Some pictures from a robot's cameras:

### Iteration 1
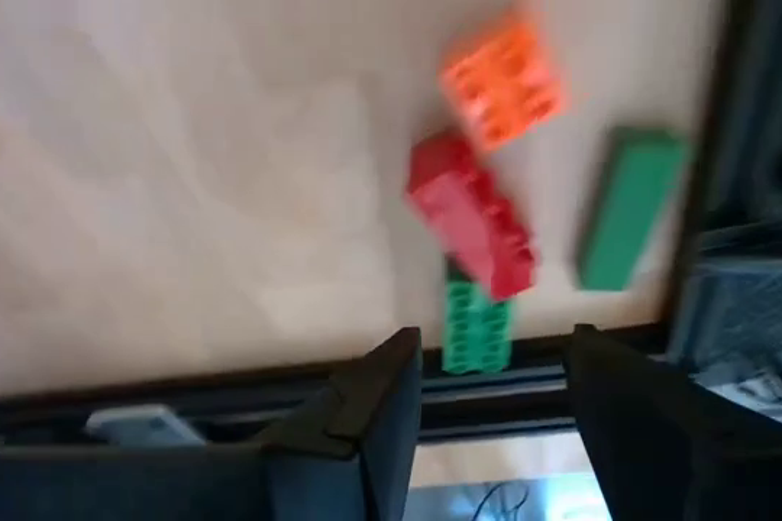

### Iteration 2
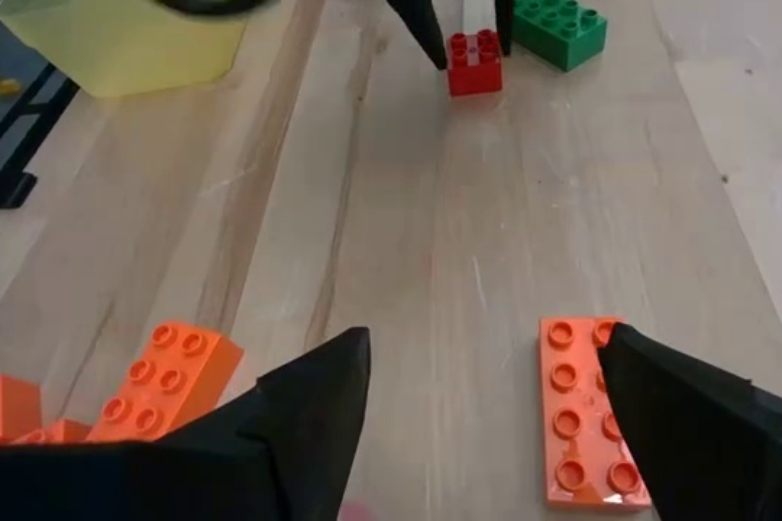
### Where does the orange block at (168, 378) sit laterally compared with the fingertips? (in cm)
left 12.1 cm

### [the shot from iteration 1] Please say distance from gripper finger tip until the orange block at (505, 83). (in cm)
8.3 cm

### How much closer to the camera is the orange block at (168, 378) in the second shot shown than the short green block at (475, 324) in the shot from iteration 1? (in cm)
3.8 cm

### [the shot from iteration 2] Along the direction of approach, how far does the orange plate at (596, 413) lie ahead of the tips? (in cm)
3.3 cm

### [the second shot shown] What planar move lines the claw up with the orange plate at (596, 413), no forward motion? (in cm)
right 4.0 cm; down 4.6 cm

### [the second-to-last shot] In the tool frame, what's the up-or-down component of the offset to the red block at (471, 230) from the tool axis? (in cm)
up 0.7 cm

